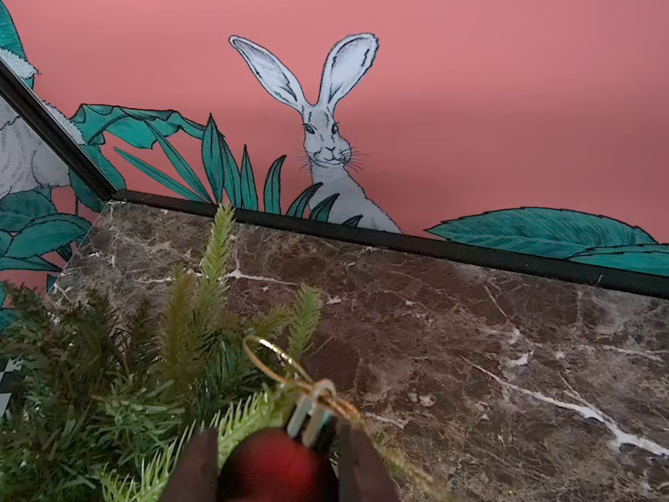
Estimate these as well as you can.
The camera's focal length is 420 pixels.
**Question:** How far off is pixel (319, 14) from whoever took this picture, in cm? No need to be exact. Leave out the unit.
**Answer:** 39

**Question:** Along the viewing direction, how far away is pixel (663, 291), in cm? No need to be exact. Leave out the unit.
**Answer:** 52

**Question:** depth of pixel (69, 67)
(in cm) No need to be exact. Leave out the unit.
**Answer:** 56

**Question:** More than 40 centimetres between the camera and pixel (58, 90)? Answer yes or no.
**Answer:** yes

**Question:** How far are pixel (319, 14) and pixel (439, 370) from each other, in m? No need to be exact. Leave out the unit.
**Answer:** 0.38

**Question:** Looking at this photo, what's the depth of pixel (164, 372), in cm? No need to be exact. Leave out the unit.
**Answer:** 23

